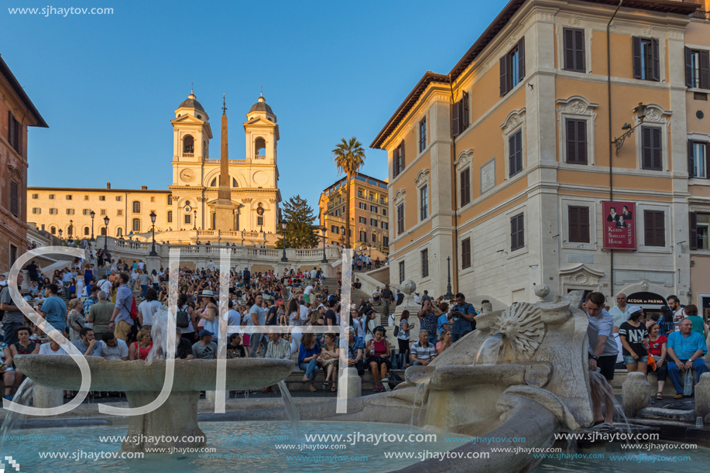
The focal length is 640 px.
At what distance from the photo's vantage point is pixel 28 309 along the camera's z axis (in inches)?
365

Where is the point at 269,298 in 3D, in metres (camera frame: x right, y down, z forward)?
(-2.21, 1.61, 16.70)

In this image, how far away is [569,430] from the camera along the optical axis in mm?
5281

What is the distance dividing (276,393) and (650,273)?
1667 cm

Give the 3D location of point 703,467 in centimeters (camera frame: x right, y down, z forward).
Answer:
(285, 189, 526)

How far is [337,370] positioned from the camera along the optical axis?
11539mm

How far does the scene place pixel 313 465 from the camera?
4.81 metres

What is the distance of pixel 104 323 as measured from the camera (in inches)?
439

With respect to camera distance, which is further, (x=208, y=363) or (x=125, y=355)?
(x=125, y=355)

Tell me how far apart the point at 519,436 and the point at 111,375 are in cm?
302

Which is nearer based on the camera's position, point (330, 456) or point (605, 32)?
point (330, 456)

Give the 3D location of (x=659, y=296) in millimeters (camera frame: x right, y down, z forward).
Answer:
(10545, 2066, 22281)

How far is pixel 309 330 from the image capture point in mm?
12297

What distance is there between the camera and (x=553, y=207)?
2195 centimetres

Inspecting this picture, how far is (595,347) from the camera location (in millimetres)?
6844

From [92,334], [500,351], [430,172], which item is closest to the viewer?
[500,351]

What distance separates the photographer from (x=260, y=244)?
77875 mm

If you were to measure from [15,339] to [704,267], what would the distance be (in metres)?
21.9

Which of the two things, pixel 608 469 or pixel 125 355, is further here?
pixel 125 355

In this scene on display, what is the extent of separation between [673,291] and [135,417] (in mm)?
21293

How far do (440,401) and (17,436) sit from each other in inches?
160

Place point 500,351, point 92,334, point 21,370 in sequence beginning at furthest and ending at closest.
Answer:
point 92,334, point 500,351, point 21,370

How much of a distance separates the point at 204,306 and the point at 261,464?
9.58m
